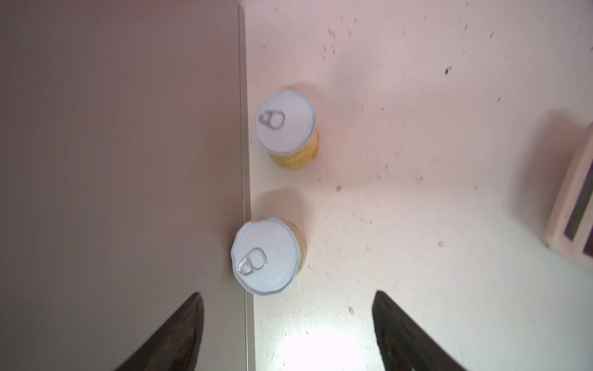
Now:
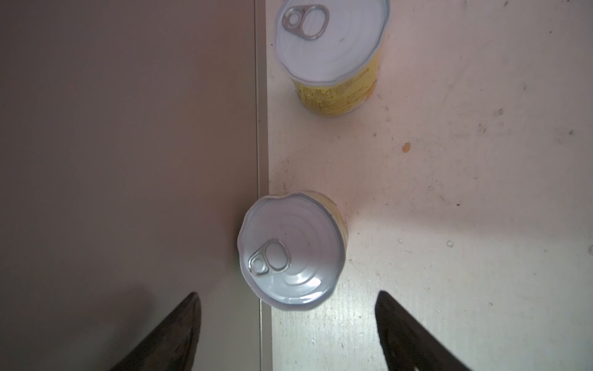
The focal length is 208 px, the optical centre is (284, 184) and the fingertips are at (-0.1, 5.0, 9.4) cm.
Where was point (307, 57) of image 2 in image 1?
[274, 138]
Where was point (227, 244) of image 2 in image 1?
[223, 256]
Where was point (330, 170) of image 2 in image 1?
[293, 204]
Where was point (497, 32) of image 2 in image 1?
[380, 124]
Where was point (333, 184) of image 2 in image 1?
[295, 213]
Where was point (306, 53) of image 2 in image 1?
[273, 136]
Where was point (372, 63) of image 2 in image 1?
[310, 142]
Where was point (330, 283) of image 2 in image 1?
[291, 274]
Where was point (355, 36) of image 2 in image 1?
[299, 129]
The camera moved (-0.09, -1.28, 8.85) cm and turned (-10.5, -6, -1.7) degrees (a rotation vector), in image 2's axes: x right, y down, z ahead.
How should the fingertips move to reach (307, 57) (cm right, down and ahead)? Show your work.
Match in image 1: (274, 138)
Lens distortion: small
Corrected for the turn = (274, 138) rotated by (10.5, 6, 1.7) degrees = (298, 96)
Disparity in y = 96 - 57 = 39 px
Pixels from centre = 96 - 184 = -88 px
Depth = (focal length × move down - pixels from centre × move ahead) / disparity = (208 × (-1.28) - (-88) × 8.85) / 39 = (-266.24 - (-778.8)) / 39 = 512.56 / 39 = 13.1 cm
Right of the camera ≈ 1.5 cm
Down from the camera ≈ -7.5 cm
From the fingertips = (right, down, depth) - fingertips = (1.5, -7.5, 13.1) - (-0.1, 5.0, 9.4) = (1.6, -12.5, 3.7) cm
Between the fingers? no
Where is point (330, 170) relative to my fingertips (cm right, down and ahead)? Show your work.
Match in image 1: (293, 204)
Lens distortion: small
Corrected for the turn = (293, 204) rotated by (10.5, 6, 1.7) degrees = (315, 166)
Disparity in x = 315 - 330 = -15 px
Pixels from centre = 315 - 284 = 31 px
Depth = (focal length × move right - pixels from centre × move ahead) / disparity = (208 × (-0.09) - 31 × 8.85) / (-15) = (-18.72 - 274.35) / (-15) = -293.07 / (-15) = 19.5 cm
Right of the camera = (x - centre x) × depth / focal length = (330 - 284) × 19.5 / 208 = 4.3 cm
Down from the camera = (y - centre y) × depth / focal length = (170 - 184) × 19.5 / 208 = -1.3 cm
From the fingertips = (right, down, depth) - fingertips = (4.3, -1.3, 19.5) - (-0.1, 5.0, 9.4) = (4.4, -6.3, 10.1) cm
Between the fingers? no
